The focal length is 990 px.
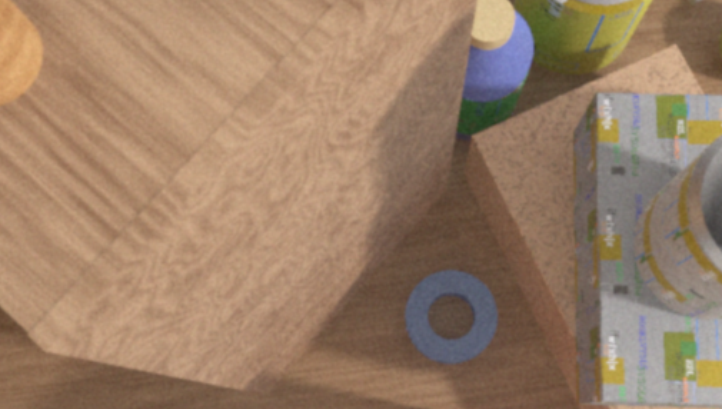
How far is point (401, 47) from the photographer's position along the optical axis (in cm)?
34.3

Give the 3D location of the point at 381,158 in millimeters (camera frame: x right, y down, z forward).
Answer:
(9, -21, 444)

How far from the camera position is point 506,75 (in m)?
0.598

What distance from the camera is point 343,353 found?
678mm

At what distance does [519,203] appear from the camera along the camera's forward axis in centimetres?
59.8

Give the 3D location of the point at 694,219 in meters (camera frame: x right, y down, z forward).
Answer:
(0.137, 0.006, 0.406)

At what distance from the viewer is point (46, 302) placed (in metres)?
0.266

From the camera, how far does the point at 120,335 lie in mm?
308

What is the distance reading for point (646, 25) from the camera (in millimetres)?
719

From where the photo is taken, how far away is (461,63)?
44.4 centimetres

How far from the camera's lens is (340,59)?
297 millimetres

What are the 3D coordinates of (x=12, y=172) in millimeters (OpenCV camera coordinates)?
(-96, -9, 275)
